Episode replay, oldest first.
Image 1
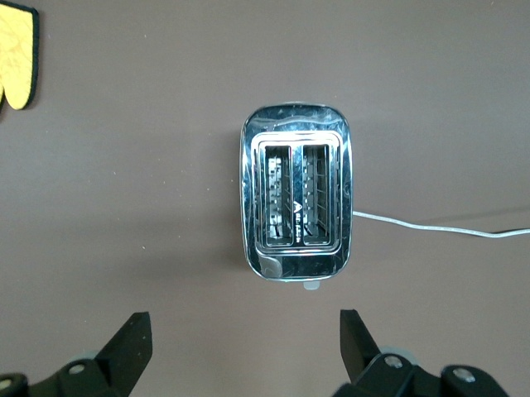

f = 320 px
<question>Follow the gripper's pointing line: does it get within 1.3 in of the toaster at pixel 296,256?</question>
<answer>no</answer>
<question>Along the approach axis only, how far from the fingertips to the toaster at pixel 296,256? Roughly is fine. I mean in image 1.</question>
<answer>11 in</answer>
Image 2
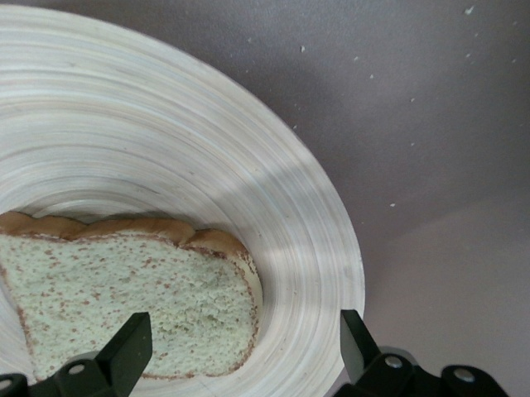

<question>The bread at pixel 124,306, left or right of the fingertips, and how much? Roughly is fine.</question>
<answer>3 in to the left</answer>
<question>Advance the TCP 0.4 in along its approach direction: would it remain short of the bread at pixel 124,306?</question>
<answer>yes</answer>
